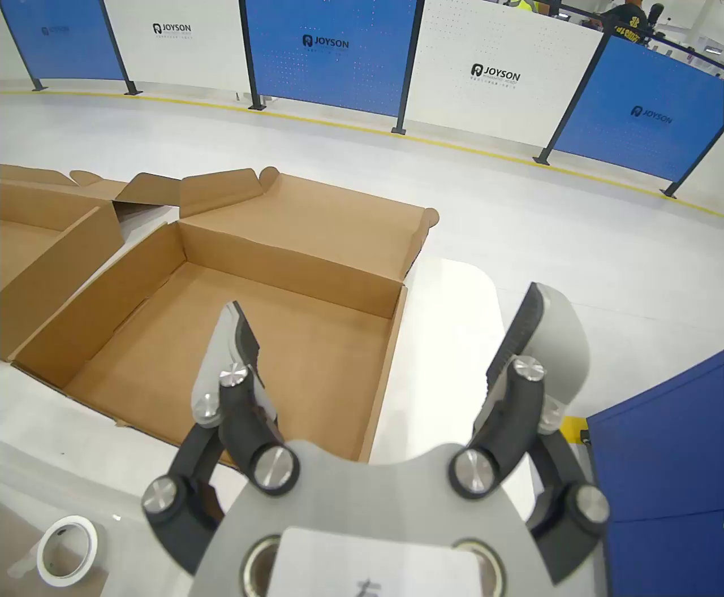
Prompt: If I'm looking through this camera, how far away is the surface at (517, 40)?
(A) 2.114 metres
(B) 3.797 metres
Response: A

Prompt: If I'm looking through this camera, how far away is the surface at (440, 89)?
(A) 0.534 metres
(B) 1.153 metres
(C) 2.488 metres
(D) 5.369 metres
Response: C

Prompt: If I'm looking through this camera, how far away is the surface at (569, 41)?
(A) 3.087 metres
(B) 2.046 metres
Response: B

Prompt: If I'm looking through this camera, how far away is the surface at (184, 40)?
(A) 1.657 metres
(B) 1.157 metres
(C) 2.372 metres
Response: C

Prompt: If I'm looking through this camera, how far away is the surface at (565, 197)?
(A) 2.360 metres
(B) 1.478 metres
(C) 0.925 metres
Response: A

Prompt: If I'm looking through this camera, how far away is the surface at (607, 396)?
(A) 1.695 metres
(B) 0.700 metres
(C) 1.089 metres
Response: C

